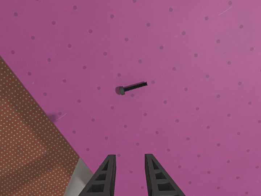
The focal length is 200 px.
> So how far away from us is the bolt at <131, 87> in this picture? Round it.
35 cm
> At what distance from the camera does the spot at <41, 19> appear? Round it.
33 cm
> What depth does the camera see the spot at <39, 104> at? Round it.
37 cm
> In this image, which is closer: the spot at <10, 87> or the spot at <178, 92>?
the spot at <178, 92>
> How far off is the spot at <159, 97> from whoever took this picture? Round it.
37 cm
